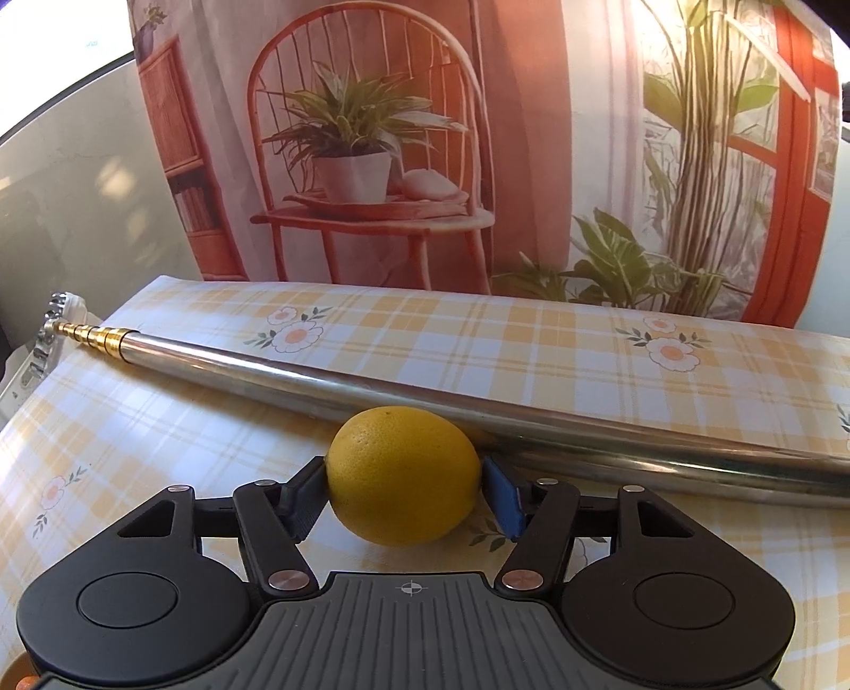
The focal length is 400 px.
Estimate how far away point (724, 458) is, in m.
0.129
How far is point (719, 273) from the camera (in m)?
0.396
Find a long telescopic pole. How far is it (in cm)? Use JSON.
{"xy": [372, 393], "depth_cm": 18.9}
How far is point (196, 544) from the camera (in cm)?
6.4
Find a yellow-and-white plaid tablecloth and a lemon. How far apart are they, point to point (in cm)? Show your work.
Yellow-and-white plaid tablecloth: pixel (478, 340), depth ≈ 25.8 cm
Lemon: pixel (402, 475), depth ≈ 11.9 cm
Offset across the image ≈ 7.1 cm
Depth offset = 25.8 - 11.9 = 13.9 cm
Straight-line distance = √(offset across the image² + depth offset²) = √(7.1² + 13.9²) = 15.6 cm
